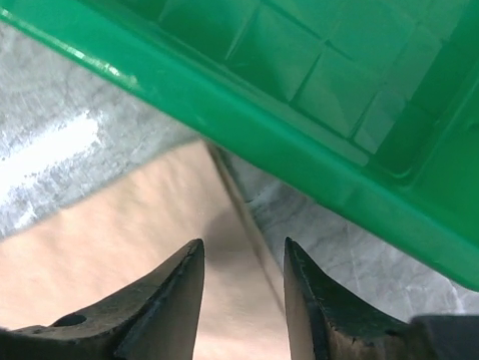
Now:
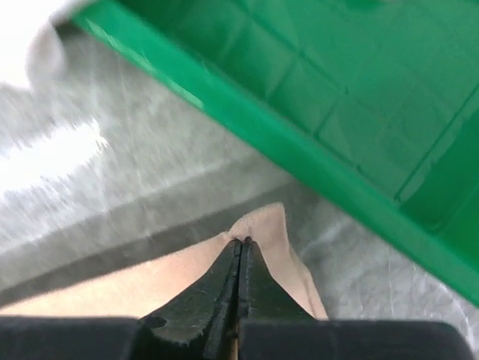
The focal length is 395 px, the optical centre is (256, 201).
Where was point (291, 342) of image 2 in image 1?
on the gripper
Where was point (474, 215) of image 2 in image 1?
[451, 154]
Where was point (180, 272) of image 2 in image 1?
[77, 255]
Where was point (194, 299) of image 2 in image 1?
on the gripper
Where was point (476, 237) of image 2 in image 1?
[453, 182]
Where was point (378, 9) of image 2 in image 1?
out of view
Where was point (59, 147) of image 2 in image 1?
out of view
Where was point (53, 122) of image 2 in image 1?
out of view
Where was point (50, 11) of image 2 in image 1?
out of view
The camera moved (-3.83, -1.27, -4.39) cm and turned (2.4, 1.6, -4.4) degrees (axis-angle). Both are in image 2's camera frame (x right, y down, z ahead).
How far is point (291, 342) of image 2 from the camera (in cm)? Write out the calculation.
Match in image 1: it moves with the camera, so can't triangulate
Depth by eye: about 3.3 cm
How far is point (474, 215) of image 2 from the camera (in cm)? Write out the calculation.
Match in image 1: (451, 154)
Lens distortion: small
With the camera's turn undone = (451, 154) rotated by (-2.4, -1.6, 4.4) degrees = (439, 186)
Disparity in x = 439 - 474 = -35 px
Pixels from centre = 439 - 256 = 183 px
Depth = (focal length * move right - pixels from centre * move ahead) / disparity = (395 * (-3.83) - 183 * (-4.39)) / (-35) = (-1512.85 - (-803.37)) / (-35) = -709.48 / (-35) = 20.3 cm
